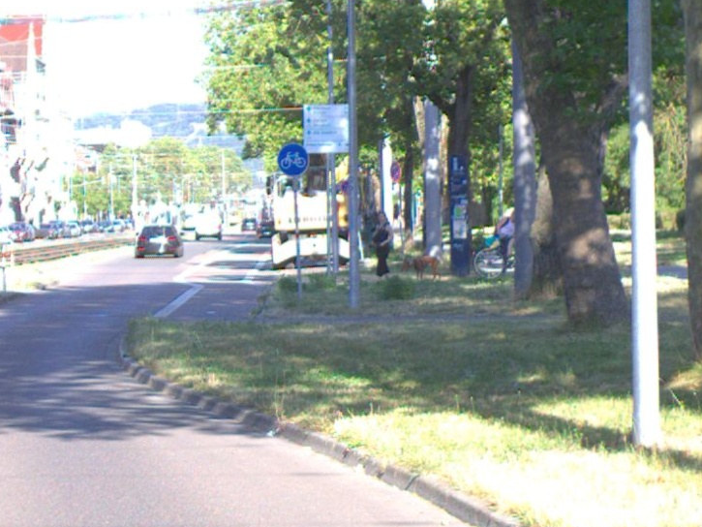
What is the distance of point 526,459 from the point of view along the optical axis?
21.5m

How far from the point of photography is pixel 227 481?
888 inches

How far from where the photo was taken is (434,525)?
742 inches

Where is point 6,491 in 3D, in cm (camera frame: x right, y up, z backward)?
(-223, -147, -2143)

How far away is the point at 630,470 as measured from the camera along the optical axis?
64.4 ft

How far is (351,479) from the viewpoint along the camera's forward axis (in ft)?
75.8

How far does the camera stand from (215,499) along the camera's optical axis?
68.9 feet

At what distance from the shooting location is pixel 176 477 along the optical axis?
76.3ft

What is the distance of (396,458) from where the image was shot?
75.5 ft

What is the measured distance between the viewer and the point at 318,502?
20539 millimetres
